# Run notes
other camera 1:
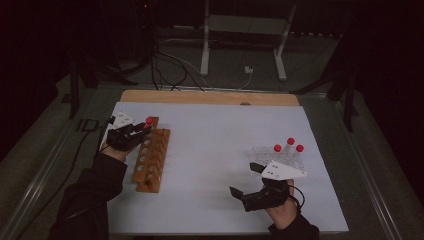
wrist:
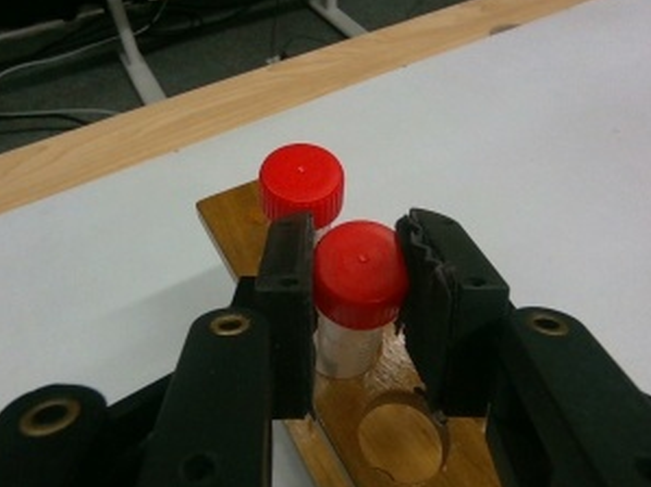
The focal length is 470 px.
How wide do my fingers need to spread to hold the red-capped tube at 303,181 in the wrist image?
17 mm
